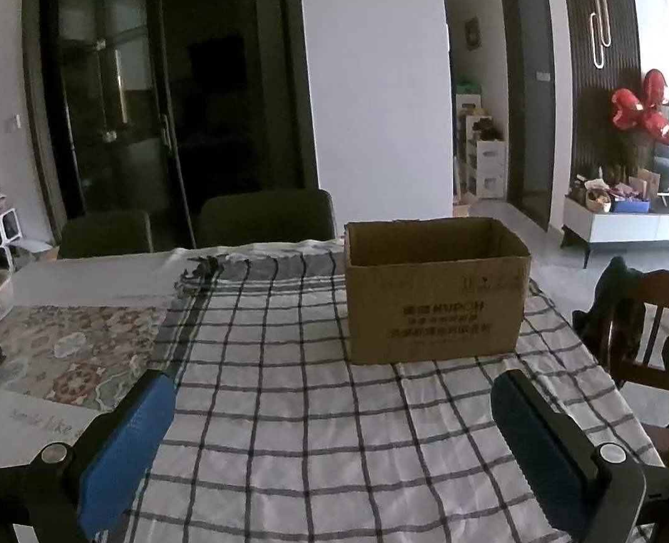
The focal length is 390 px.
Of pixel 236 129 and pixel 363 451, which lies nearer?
pixel 363 451

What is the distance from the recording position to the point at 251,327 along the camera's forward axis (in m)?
0.617

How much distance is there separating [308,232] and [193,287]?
1.124 ft

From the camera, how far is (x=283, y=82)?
5.153 feet

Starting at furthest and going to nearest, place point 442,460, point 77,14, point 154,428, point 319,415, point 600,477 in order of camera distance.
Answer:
point 77,14, point 319,415, point 442,460, point 154,428, point 600,477

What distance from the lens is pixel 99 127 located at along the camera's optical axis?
5.412 ft

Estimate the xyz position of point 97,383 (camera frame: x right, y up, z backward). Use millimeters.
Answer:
(-361, -173, -492)

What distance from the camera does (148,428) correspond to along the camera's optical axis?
91 mm

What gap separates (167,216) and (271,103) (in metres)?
0.790

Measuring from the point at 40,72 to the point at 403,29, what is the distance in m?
1.917

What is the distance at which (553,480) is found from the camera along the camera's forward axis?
6.9cm

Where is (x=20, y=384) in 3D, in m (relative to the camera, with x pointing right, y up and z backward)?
(-0.536, -0.197, -0.476)

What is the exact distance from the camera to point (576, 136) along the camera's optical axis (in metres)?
2.162

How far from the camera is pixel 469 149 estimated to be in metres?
3.646

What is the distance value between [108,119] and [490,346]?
200.5 cm

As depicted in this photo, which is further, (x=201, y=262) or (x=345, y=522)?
(x=201, y=262)

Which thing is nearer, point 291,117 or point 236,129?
point 291,117

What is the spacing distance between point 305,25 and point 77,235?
3.868 ft

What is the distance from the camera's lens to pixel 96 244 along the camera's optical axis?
1.006 m

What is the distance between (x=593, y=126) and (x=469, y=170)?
65.44 inches

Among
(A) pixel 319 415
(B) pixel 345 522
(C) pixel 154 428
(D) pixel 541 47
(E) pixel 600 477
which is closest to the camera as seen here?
(E) pixel 600 477

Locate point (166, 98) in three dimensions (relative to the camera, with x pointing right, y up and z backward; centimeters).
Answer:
(-80.5, 82.6, -158.8)

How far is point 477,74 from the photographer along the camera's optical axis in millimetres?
3811
